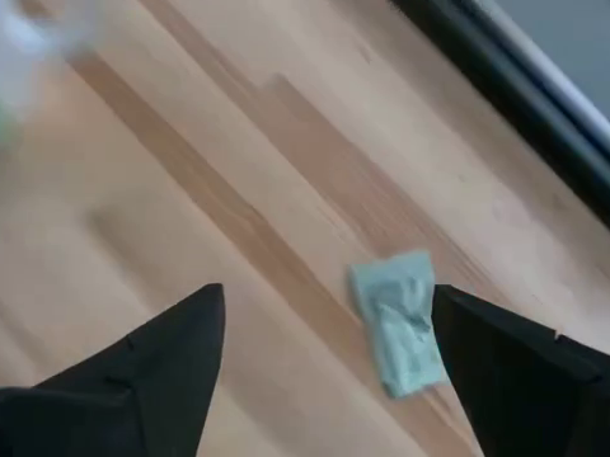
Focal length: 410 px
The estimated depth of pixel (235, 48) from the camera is twenty centimetres.
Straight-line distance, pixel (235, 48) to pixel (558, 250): eighteen centimetres.
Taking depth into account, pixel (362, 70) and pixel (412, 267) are ten centimetres apart.
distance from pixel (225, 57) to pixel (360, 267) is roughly twelve centimetres
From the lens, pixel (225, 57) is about nineteen centimetres away.
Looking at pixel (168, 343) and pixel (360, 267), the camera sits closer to pixel (168, 343).
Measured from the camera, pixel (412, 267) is nineteen centimetres away.
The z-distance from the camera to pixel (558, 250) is twenty centimetres.
